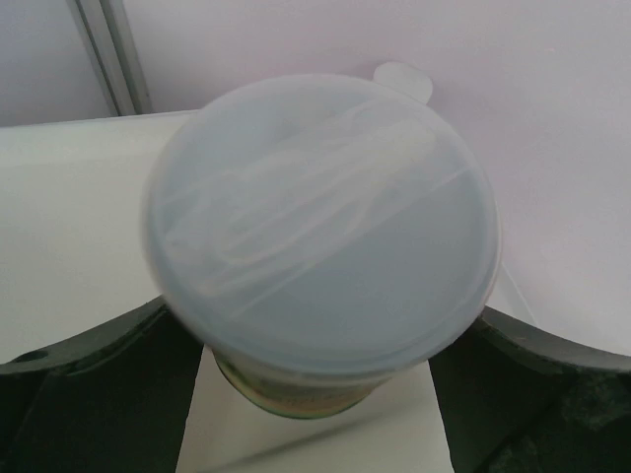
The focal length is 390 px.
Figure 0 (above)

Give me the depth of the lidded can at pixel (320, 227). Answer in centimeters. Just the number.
7.3

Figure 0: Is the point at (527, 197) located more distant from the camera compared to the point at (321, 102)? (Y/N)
Y

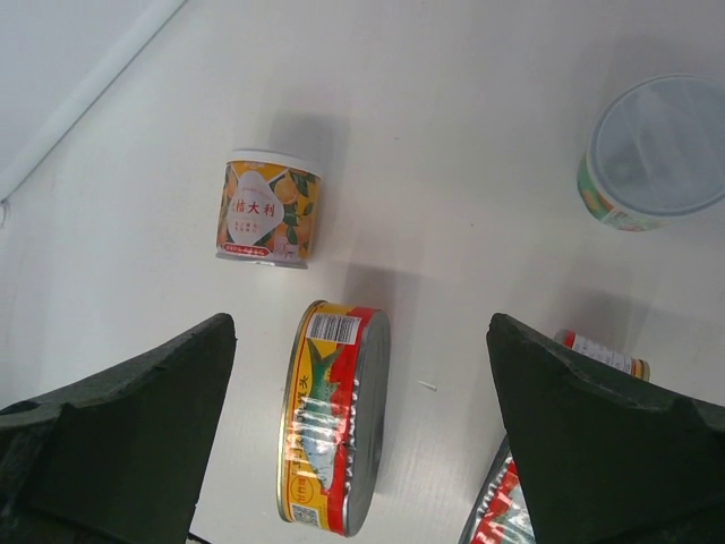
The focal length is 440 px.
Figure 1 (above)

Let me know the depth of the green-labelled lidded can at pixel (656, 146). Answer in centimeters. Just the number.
20.6

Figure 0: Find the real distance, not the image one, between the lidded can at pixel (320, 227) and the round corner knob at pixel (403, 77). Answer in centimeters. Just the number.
18.0

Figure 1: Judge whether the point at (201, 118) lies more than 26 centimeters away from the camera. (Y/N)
Y

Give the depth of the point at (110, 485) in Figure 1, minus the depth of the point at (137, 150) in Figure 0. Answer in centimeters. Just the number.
-10.2

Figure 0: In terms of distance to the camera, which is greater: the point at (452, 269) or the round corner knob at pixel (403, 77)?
round corner knob at pixel (403, 77)

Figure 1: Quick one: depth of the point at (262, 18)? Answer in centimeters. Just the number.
36.2

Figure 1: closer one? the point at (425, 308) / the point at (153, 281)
point at (425, 308)

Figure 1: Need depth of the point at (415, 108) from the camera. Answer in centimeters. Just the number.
31.7

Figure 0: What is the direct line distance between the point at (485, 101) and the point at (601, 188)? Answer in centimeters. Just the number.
8.3

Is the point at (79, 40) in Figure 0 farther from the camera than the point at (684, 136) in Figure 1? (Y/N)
Y

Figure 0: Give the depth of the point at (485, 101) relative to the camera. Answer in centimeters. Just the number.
21.7

